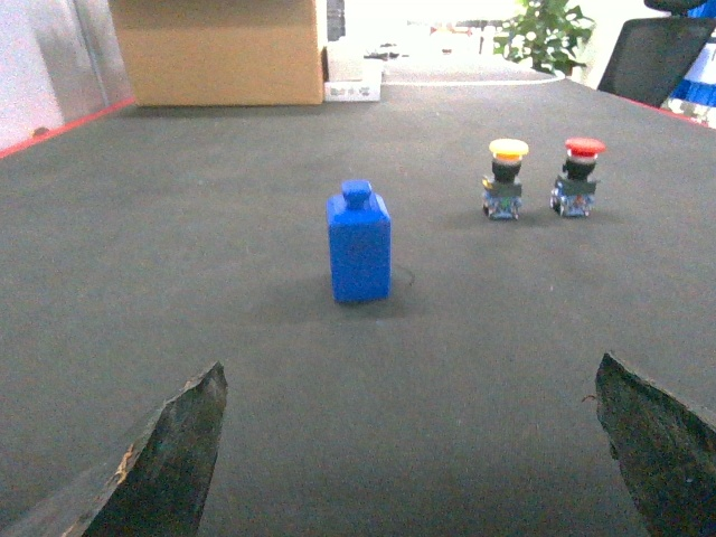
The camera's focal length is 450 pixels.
Q1. What is the true length of the blue bin, not its size in pixels?
A1. approximately 9.6 centimetres

Q2. Could you tell me the width of the blue bin?
A2. approximately 4.6 centimetres

